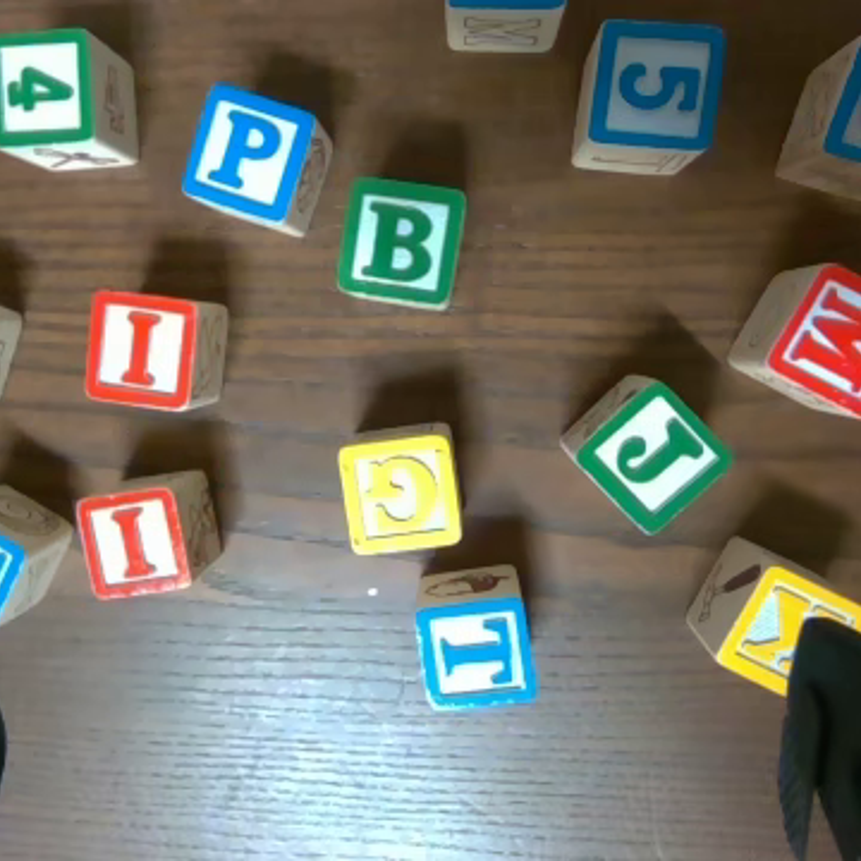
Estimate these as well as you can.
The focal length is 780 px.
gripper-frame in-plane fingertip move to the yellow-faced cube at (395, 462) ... right by 0.6 cm, down by 2.4 cm
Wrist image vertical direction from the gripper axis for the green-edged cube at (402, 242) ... up
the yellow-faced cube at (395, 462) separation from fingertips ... 11.7 cm
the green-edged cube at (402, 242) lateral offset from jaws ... right by 0.8 cm
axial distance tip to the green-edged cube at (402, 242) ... 13.2 cm
